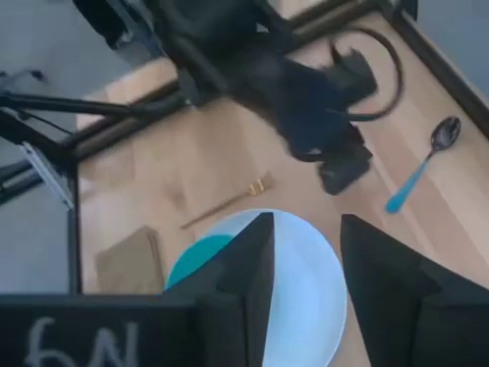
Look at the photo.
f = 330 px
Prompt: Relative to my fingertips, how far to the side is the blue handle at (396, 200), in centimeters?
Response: Right 16.9 cm.

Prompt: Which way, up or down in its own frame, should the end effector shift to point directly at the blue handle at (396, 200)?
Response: Down.

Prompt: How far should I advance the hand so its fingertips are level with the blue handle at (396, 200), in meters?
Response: 0.346 m.

